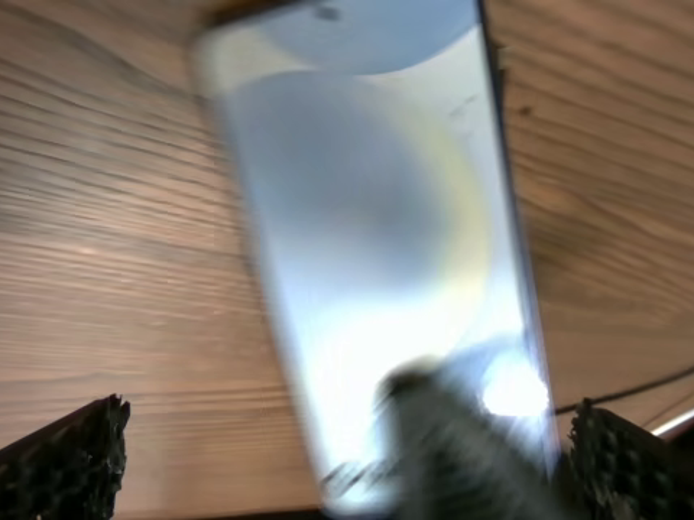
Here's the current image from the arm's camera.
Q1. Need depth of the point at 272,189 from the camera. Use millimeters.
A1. ~135 millimeters

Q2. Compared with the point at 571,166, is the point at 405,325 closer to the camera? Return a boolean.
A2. True

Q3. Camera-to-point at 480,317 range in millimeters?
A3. ~132 millimeters

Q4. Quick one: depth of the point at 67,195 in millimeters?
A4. ~156 millimeters

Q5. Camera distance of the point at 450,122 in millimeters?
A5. ~120 millimeters

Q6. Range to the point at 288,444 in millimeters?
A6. ~323 millimeters

